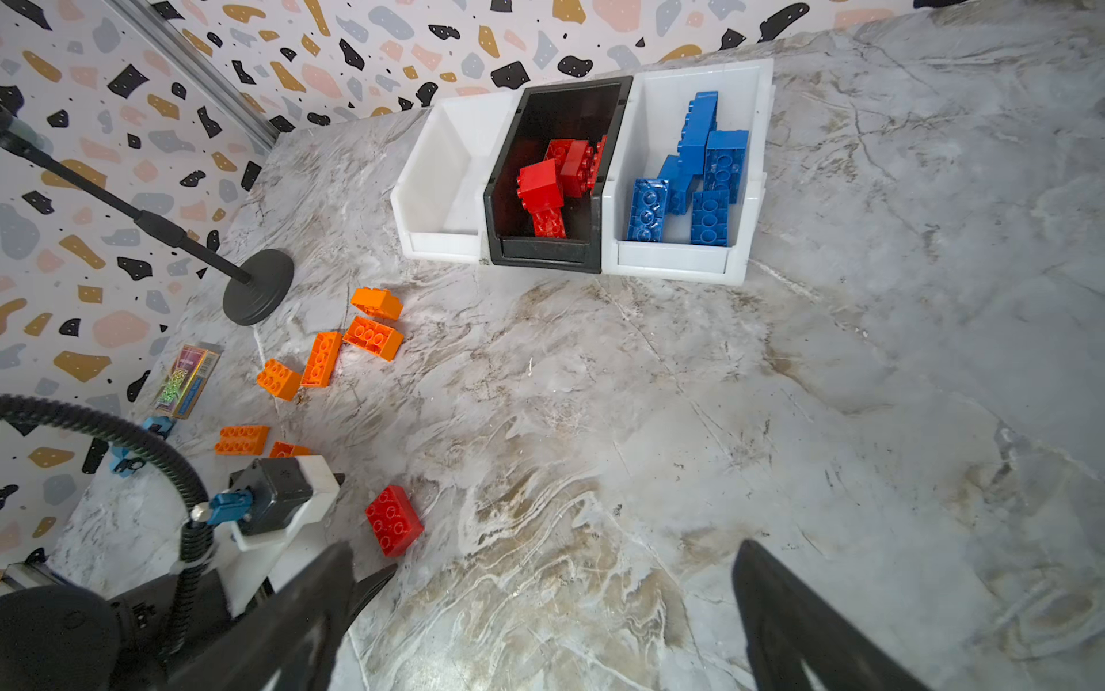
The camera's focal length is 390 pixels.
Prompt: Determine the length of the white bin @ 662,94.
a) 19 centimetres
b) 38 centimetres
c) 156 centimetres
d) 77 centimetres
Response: a

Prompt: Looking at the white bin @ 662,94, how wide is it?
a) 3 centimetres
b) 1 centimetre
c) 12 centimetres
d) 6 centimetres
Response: c

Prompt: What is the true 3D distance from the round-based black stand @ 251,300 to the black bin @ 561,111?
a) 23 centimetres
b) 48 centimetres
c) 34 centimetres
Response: b

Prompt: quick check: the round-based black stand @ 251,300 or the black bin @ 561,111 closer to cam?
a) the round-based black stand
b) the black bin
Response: b

